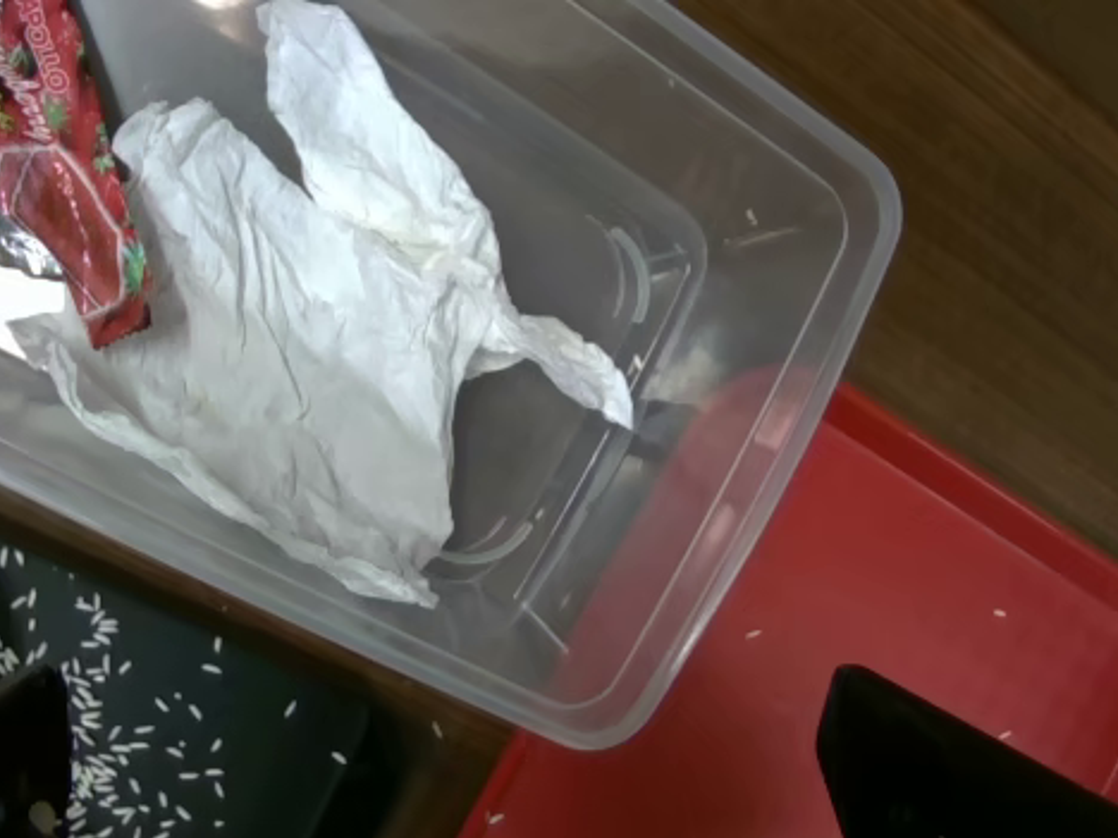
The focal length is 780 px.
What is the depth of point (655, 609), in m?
0.224
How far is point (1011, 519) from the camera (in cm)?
34.2
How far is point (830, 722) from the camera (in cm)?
9.5
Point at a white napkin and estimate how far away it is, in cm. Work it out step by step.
Position in the image: (335, 311)
Endpoints: (129, 118), (448, 499)
Size in the image = sqrt((448 - 129)^2 + (499 - 118)^2) = 497 px
Physical size: about 16.3 cm
Distance = focal length * physical size / size in the image = 780 * 16.3 / 497 = 25.6 cm
